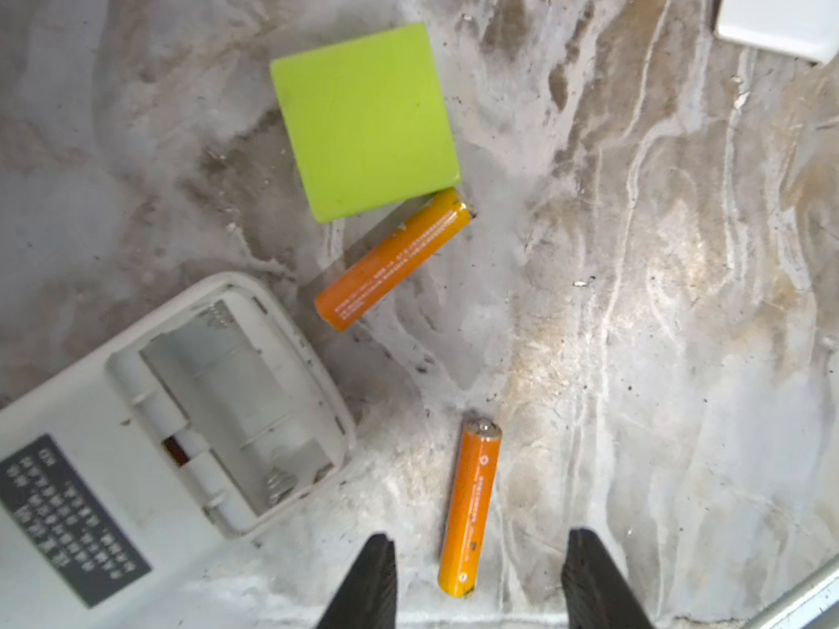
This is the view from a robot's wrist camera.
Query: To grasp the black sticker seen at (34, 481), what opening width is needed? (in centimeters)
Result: Maybe 1.7 cm.
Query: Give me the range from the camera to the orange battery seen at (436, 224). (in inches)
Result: Estimated at 4.9 in.
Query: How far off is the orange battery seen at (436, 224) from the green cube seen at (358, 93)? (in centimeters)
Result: Just about 3.5 cm.
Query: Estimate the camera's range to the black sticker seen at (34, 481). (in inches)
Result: I'd say 4.5 in.
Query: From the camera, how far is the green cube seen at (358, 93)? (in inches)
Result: It's about 3.9 in away.
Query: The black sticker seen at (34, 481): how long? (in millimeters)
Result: It measures roughly 37 mm.
